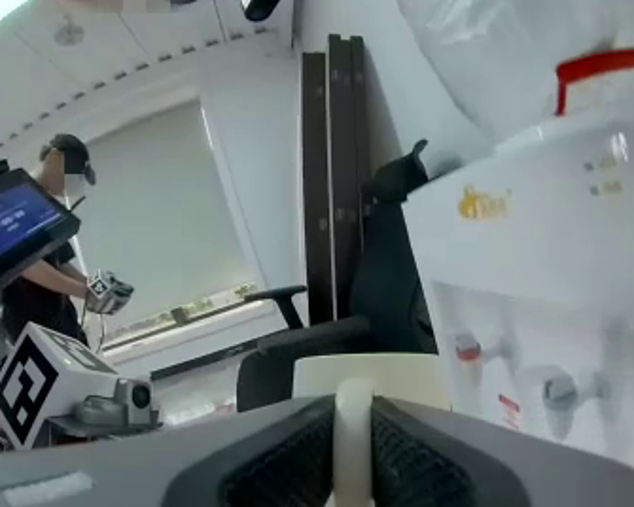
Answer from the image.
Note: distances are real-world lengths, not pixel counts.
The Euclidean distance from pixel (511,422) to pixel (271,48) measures 309 cm.
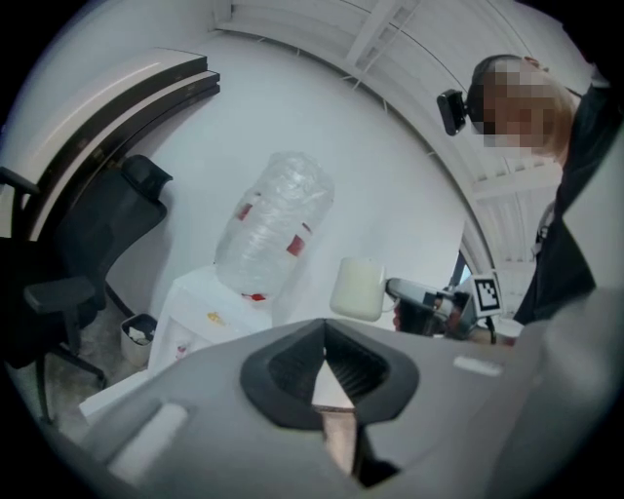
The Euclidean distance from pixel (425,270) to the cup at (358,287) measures 131 cm.
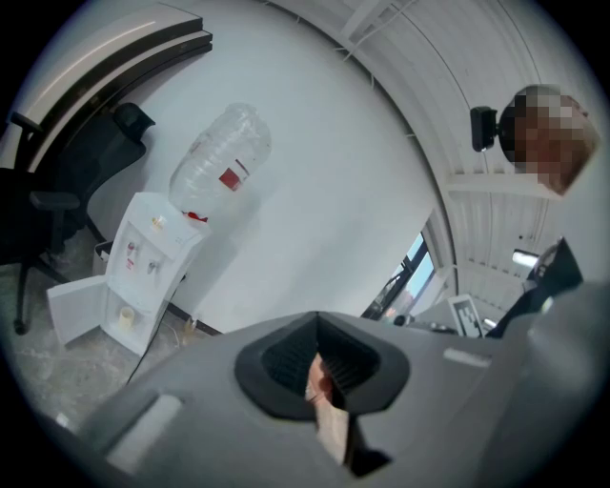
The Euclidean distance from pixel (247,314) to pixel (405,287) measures 238 cm.
